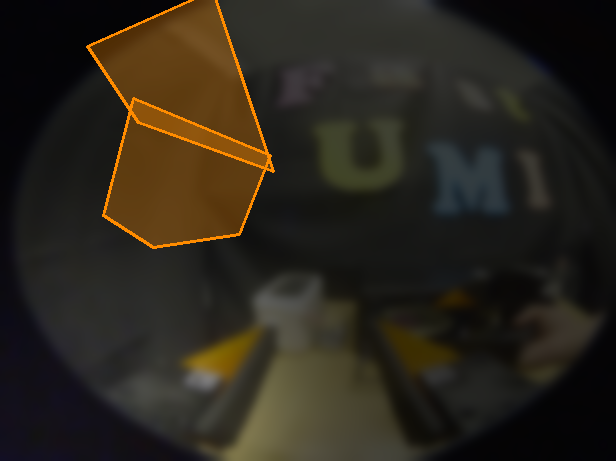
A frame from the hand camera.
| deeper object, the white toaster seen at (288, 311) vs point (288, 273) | point (288, 273) |
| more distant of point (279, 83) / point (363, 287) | point (279, 83) |
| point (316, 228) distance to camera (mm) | 738 |
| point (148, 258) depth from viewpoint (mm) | 519 |
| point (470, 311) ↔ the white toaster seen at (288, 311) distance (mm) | 433 |
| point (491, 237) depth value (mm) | 561 |
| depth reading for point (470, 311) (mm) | 335 |
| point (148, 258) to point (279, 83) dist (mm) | 1069 |
